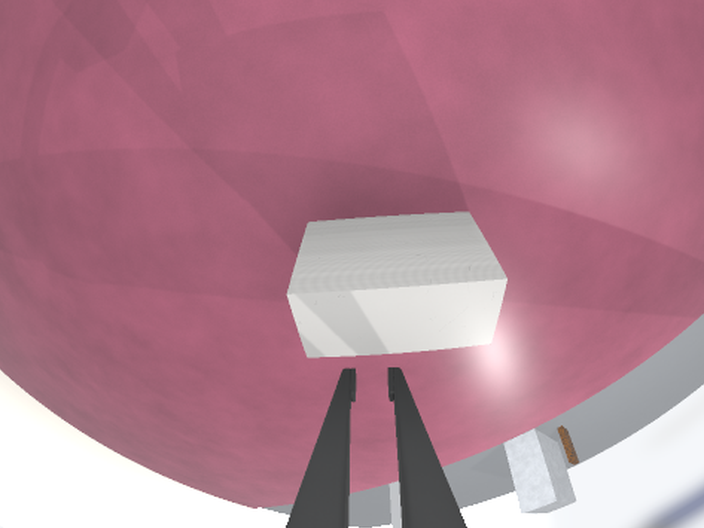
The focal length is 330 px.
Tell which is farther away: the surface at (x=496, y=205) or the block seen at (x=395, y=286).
the surface at (x=496, y=205)
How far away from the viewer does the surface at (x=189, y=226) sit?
I'd estimate 0.150 m.
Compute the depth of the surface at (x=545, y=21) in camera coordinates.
Depth: 0.088 m.
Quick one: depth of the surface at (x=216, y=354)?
About 0.208 m from the camera.
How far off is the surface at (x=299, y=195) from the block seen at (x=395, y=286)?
It comes to 0.063 m.
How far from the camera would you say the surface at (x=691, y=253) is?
It's about 0.145 m away.
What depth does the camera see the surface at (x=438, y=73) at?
The camera is 0.107 m from the surface at (x=438, y=73).
